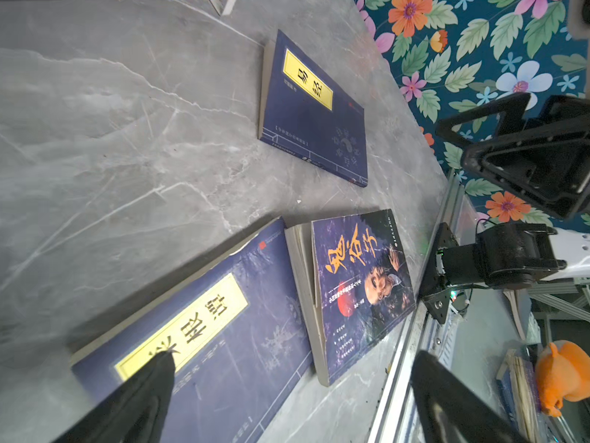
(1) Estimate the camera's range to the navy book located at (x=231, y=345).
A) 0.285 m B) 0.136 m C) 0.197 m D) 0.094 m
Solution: C)
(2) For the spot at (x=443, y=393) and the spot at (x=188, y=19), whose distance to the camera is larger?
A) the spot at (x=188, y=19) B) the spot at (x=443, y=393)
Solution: A)
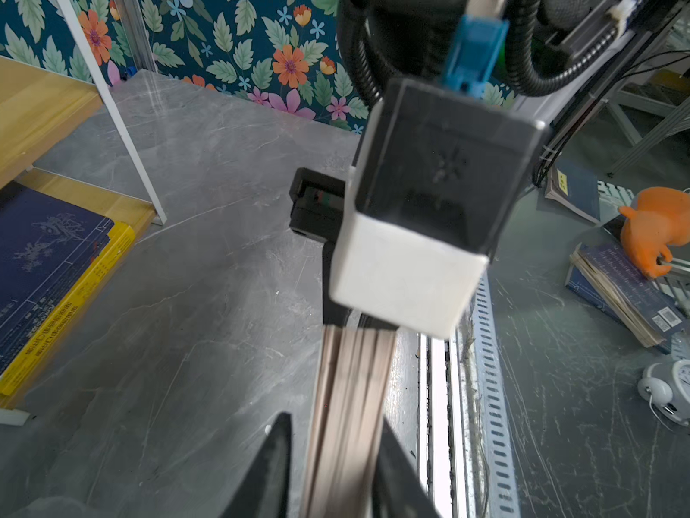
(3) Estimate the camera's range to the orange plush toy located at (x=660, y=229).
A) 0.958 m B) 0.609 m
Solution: B)
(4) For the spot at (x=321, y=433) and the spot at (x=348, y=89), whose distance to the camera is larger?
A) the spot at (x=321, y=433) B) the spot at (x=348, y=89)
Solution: B)
